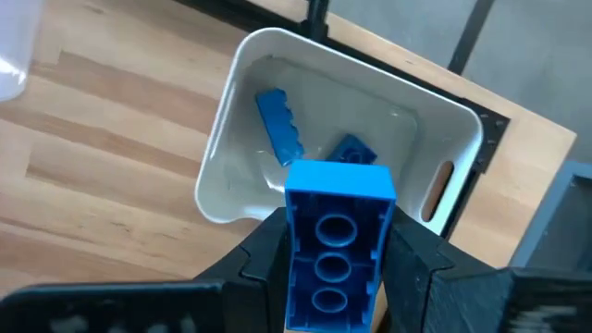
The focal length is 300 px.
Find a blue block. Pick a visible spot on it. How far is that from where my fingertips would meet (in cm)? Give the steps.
Where the fingertips would meet: pixel (330, 219), depth ≈ 10.9 cm
Blue block: pixel (274, 111), depth ≈ 25.1 cm
Forward = object depth - fingertip depth = 25.1 - 10.9 = 14.2 cm
Right of the fingertips ≈ -3.3 cm
Down from the fingertips ≈ -6.6 cm
Distance = √(forward² + right² + down²) = √(14.2² + (-3.3)² + (-6.6)²) = 16.0 cm
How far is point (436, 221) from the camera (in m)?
0.256
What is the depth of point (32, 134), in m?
0.250
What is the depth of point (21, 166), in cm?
25.4
